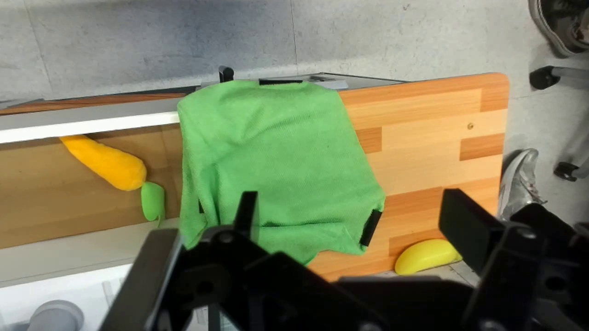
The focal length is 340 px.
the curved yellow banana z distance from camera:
464 mm
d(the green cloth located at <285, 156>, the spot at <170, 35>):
645 mm
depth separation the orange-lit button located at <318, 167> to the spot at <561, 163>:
No orange-lit button visible
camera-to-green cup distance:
Not in frame
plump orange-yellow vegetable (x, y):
<108, 163>
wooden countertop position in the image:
<428, 151>
